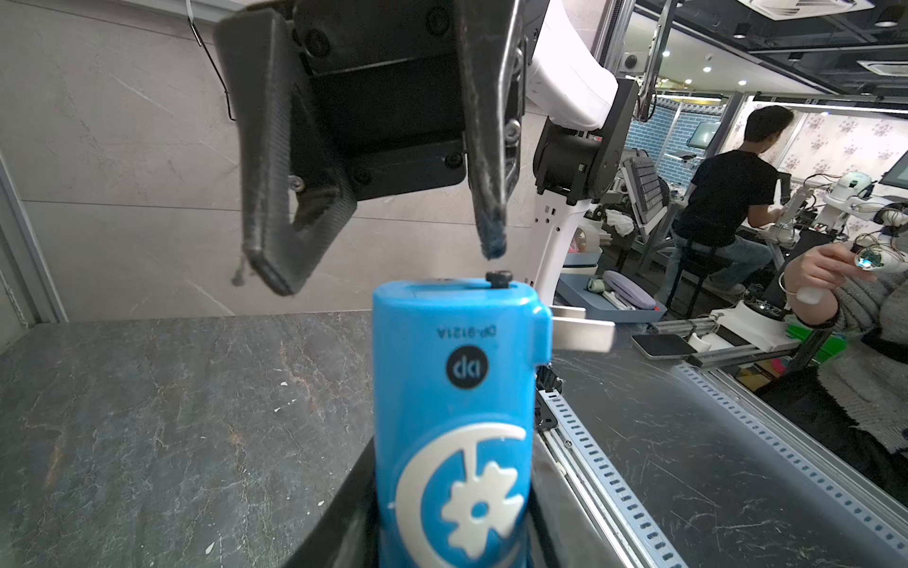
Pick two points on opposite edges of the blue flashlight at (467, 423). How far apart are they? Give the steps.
Actual size ≈ 3.3 cm
Opposite edges: (374, 423), (533, 423)
Apparent size = 533 - 374 = 159 px
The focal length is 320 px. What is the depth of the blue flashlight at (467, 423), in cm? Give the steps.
Distance = focal length * actual size / apparent size = 320 * 3.3 / 159 = 6.6 cm
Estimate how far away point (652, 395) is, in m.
0.63
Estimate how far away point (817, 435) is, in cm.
64.0
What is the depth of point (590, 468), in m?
0.47
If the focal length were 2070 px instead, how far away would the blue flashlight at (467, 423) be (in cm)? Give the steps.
Distance = focal length * actual size / apparent size = 2070 * 3.3 / 159 = 43.0 cm
